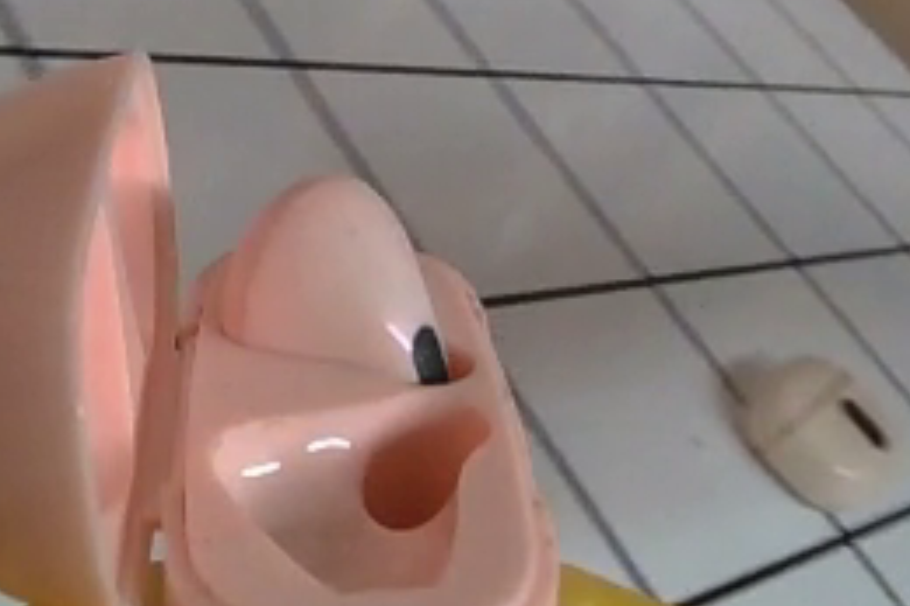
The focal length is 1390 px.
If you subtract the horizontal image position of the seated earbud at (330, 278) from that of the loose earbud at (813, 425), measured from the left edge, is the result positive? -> yes
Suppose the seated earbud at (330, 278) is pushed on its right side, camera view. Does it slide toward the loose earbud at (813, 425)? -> no
